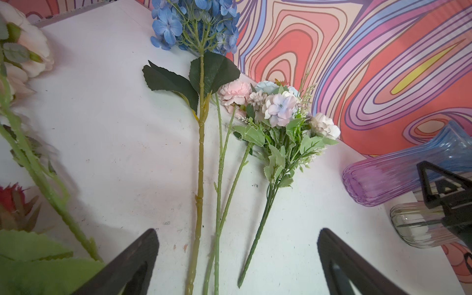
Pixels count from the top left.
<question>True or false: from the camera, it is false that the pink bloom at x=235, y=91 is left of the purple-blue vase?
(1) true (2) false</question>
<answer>(2)</answer>
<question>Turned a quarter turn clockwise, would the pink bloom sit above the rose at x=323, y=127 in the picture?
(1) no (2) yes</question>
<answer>(2)</answer>
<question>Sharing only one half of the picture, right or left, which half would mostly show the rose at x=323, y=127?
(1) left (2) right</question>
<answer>(2)</answer>
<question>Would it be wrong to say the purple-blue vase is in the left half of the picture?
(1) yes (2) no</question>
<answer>(1)</answer>
